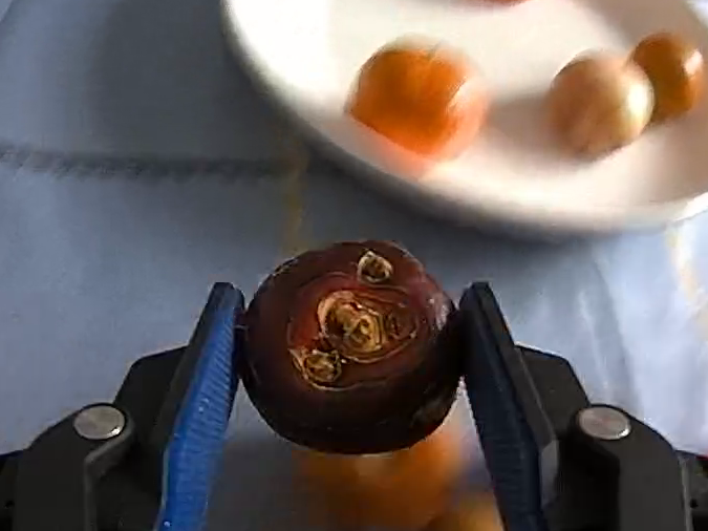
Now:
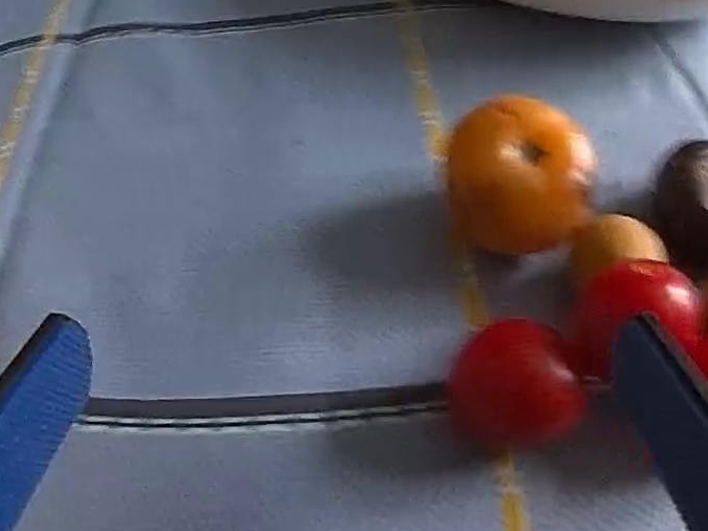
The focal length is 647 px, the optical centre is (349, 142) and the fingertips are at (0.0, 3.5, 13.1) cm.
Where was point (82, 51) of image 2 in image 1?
out of view
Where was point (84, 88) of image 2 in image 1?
out of view
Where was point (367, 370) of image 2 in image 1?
out of view
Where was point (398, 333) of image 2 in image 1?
out of view
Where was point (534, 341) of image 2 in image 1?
out of view
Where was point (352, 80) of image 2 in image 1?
[219, 264]
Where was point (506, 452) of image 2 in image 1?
out of view
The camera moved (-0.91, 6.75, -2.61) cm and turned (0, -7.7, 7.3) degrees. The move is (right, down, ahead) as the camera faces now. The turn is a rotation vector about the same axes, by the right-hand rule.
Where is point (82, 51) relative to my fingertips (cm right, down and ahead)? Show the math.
In image 1: out of view, so can't triangulate
Depth by eye ≈ 25.6 cm
Right of the camera ≈ -11.3 cm
Down from the camera ≈ -3.9 cm
Offset = (right, down, depth) - fingertips = (-11.3, -3.9, 25.6) - (0.0, 3.5, 13.1) = (-11.3, -7.4, 12.5) cm
Between the fingers? no
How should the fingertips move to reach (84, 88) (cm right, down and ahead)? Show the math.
In image 1: out of view, so can't triangulate
Depth by eye ≈ 23.9 cm
Right of the camera ≈ -10.4 cm
Down from the camera ≈ -2.1 cm
Offset = (right, down, depth) - fingertips = (-10.4, -2.1, 23.9) - (0.0, 3.5, 13.1) = (-10.4, -5.6, 10.8) cm
Between the fingers? no
